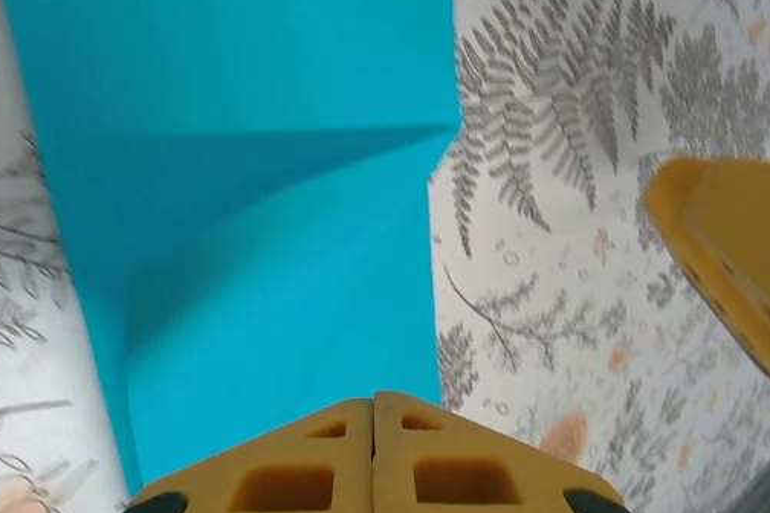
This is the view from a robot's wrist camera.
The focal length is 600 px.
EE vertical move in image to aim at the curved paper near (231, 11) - Up.
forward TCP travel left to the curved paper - 6.2 cm.
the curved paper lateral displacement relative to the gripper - 3.0 cm to the left.
